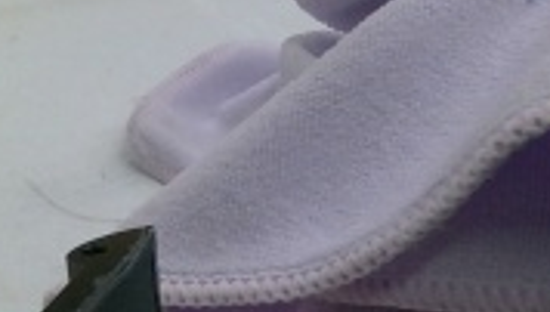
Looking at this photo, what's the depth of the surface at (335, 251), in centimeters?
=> 9.6 cm
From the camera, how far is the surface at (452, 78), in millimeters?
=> 105 mm
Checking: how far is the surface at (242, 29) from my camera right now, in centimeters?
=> 35.5 cm
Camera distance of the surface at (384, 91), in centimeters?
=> 10.8 cm
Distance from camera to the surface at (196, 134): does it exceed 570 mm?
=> No
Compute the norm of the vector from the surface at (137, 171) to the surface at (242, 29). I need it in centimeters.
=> 13.8 cm
